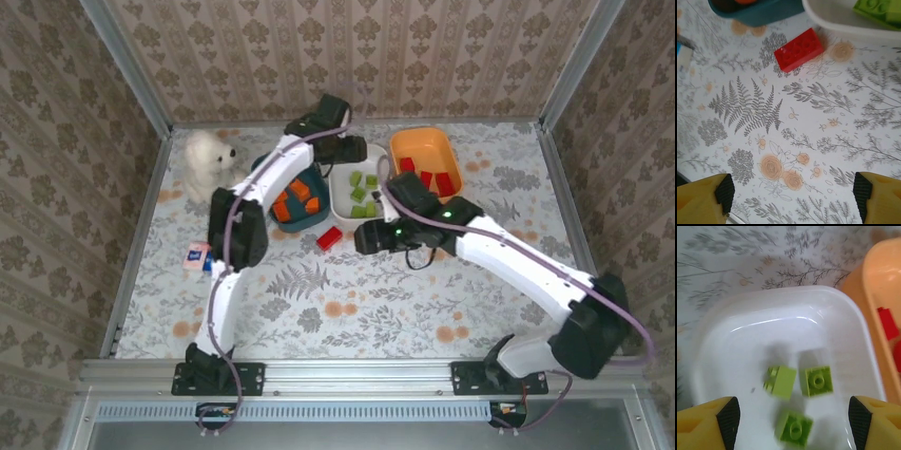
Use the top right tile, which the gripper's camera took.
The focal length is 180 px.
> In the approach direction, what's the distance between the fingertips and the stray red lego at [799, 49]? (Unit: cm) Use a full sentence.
The approach depth from the fingertips to the stray red lego at [799, 49] is about 19.3 centimeters.
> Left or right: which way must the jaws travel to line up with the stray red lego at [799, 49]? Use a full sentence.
To line up with the stray red lego at [799, 49], the gripper must shift right.
